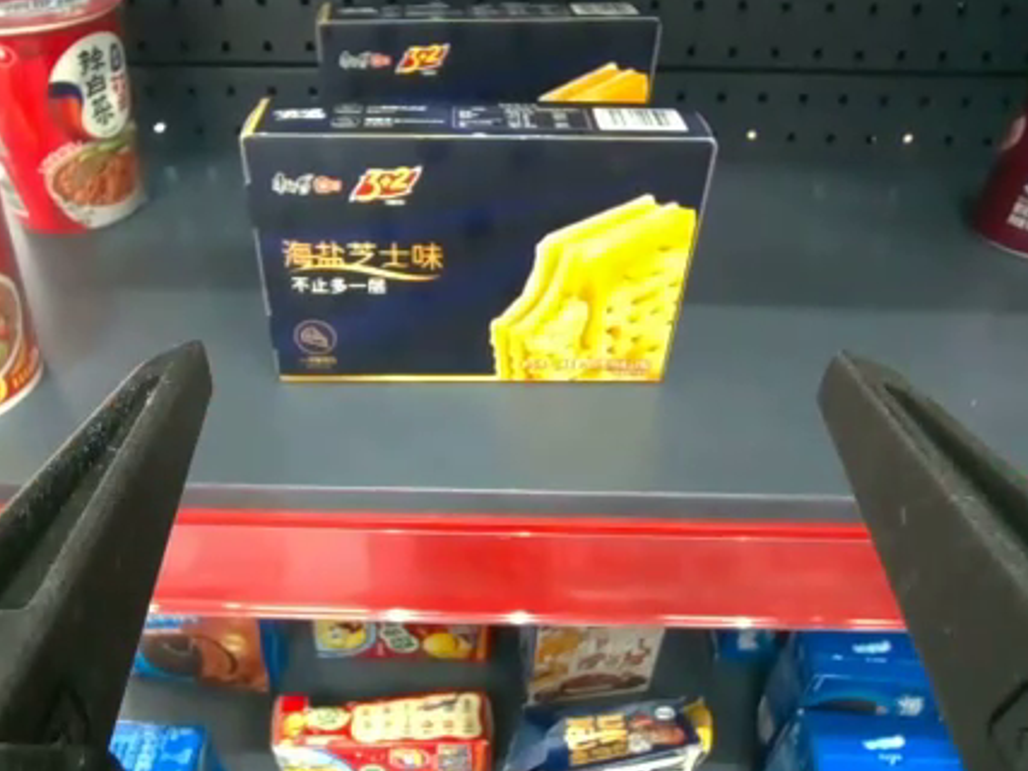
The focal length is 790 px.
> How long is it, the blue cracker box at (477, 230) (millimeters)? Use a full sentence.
Based on the photo, the length of the blue cracker box at (477, 230) is estimated at 156 millimeters.
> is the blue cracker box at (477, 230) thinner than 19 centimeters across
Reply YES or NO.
YES
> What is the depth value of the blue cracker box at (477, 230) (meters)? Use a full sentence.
In this image, the depth of the blue cracker box at (477, 230) is roughly 0.28 meters.
